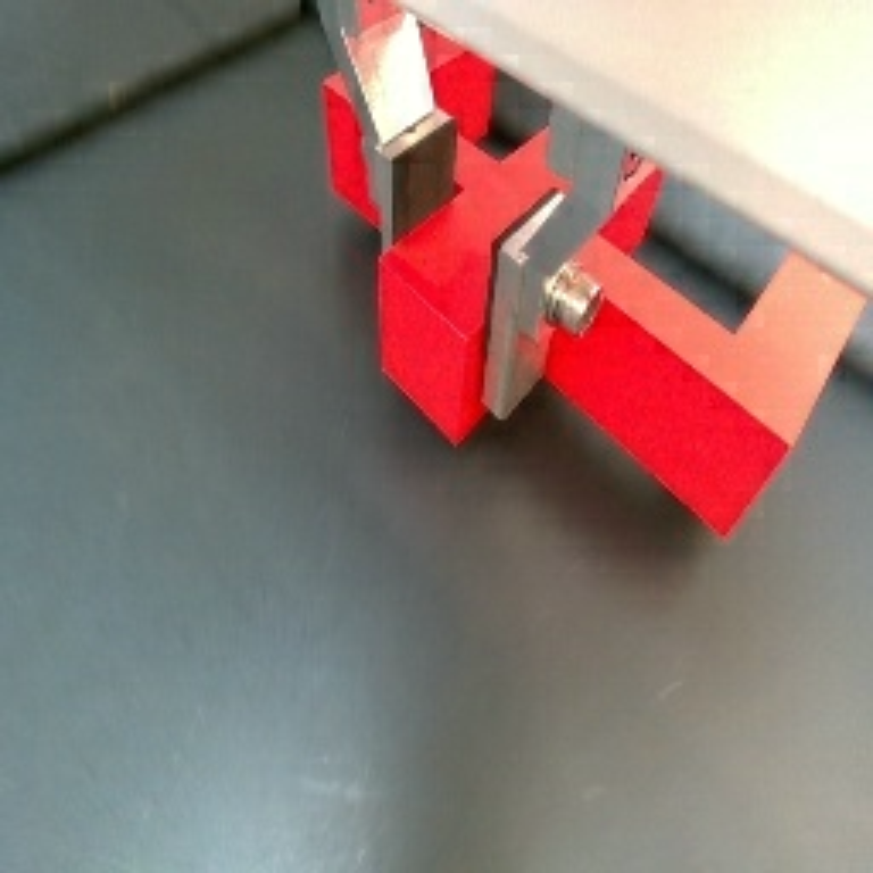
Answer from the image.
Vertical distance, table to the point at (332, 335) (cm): 0.0
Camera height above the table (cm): 12.6
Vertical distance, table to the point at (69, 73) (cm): 1.6
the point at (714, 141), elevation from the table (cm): 9.5
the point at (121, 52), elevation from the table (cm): 1.6
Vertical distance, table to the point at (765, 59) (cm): 10.1
